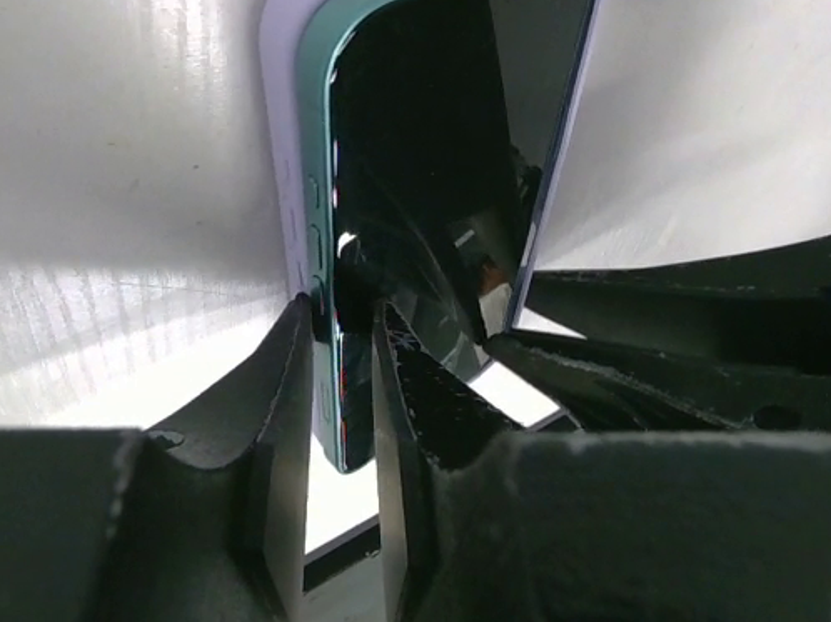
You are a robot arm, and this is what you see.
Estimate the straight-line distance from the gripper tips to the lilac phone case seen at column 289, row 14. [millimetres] 72
